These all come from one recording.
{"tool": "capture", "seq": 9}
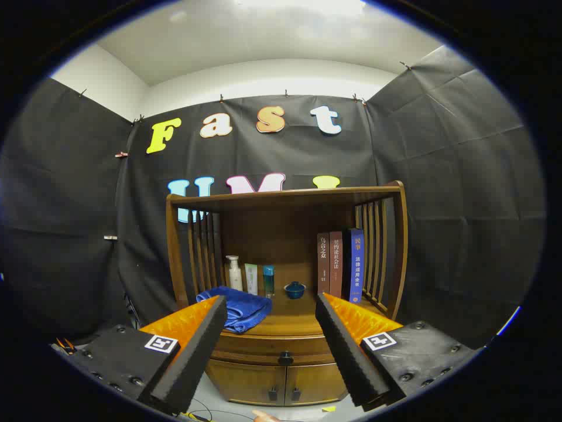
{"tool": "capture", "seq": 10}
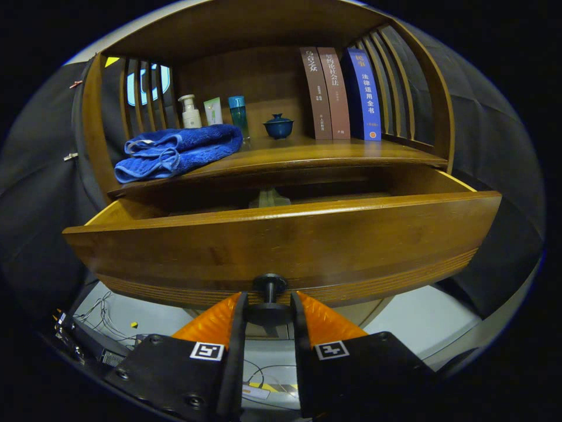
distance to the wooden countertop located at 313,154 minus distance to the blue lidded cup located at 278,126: -5.8 in
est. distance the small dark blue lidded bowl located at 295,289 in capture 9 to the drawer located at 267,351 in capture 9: 10.6 in
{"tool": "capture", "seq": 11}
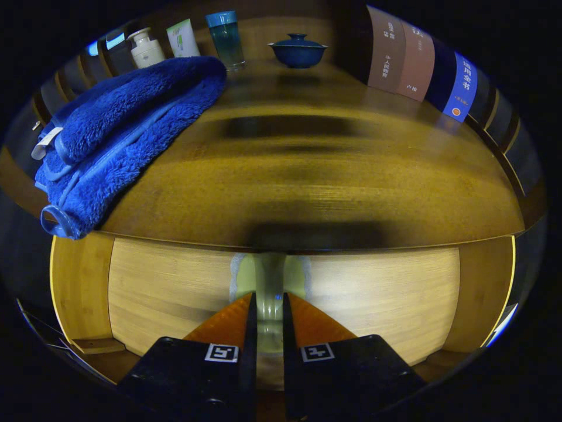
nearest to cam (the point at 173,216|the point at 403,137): The point at 173,216
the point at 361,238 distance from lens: 3.0 in
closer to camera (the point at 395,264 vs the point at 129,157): The point at 129,157
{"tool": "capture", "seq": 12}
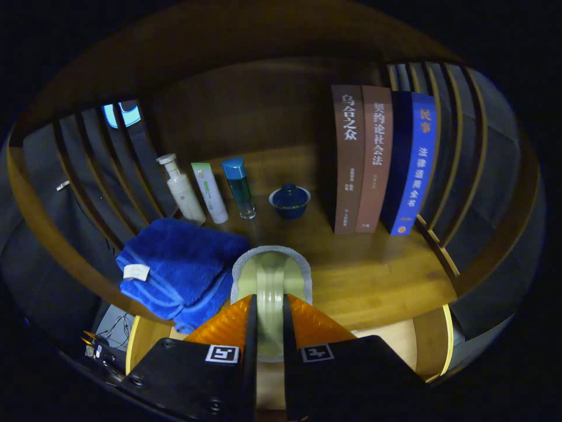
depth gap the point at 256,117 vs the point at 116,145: 4.3 in
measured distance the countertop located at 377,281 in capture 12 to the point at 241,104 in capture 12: 16.6 in
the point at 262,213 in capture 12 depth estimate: 15.5 in
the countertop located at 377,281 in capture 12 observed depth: 8.9 in
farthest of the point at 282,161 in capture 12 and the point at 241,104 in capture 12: The point at 282,161 in capture 12
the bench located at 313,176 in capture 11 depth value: 3.5 in
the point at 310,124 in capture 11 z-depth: 4.2 in
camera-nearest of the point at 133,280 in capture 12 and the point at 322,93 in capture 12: The point at 133,280 in capture 12
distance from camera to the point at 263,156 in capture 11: 3.8 in
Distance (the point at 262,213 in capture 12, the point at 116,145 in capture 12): 13.3 in
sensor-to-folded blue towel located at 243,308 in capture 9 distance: 16.8 in
